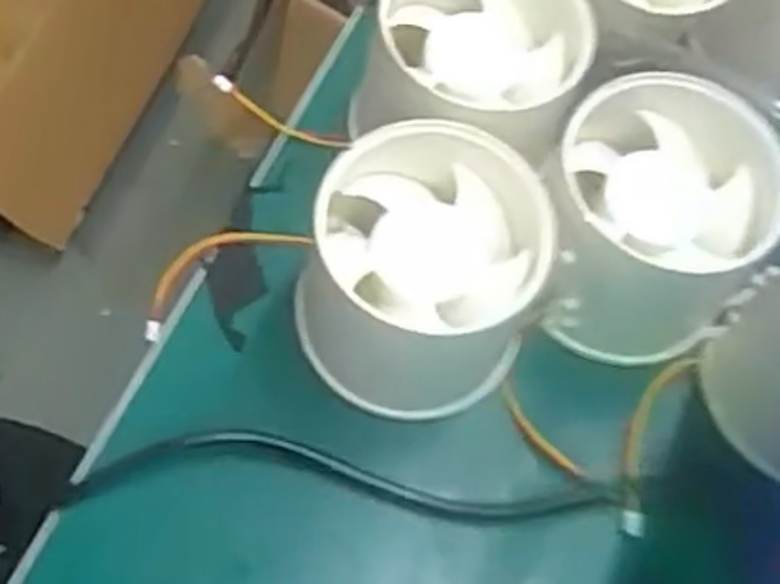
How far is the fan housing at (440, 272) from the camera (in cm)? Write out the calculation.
Endpoints: (425, 121), (425, 422)
Actual span: about 7.1 cm
Span in the image = 422 - 121 = 301 px
Focal length: about 1110 px
Distance from the camera = focal length * actual span / span in the image = 1110 * 7.1 / 301 = 26.2 cm
